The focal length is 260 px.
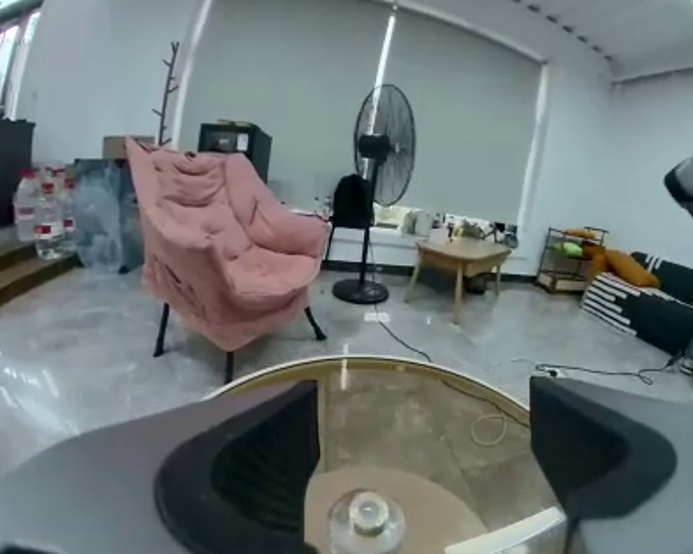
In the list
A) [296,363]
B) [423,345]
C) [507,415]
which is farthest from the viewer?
[423,345]

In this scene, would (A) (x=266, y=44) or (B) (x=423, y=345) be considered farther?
(A) (x=266, y=44)

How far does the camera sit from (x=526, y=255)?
2493 millimetres

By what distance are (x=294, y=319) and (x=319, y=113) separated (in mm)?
1817

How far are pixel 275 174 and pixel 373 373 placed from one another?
2.309 m

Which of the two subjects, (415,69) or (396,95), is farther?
(415,69)

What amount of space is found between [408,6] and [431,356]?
118.52 inches

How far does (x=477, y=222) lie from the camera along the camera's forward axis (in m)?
2.518

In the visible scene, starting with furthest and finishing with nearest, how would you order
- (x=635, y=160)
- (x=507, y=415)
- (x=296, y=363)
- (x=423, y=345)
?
(x=635, y=160) > (x=423, y=345) > (x=296, y=363) > (x=507, y=415)

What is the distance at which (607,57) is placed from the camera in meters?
1.489

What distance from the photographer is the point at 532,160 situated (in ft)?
7.446

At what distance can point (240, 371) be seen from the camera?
1.130m

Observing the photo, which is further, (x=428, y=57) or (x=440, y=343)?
(x=428, y=57)

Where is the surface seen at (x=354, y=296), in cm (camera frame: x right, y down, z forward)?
(5.2, 13.6, 189.9)

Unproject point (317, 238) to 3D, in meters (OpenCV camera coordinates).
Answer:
(-0.128, -0.166, 1.177)

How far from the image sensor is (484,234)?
2.457 m

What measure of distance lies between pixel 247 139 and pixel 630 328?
10.886 feet

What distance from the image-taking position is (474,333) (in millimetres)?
1542

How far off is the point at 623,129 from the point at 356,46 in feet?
10.606

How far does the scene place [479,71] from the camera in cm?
200.3

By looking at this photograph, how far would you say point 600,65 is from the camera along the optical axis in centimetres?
159.6

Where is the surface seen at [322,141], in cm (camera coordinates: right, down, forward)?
(-26.5, -122.0, 231.4)

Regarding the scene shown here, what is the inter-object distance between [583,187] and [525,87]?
1397mm
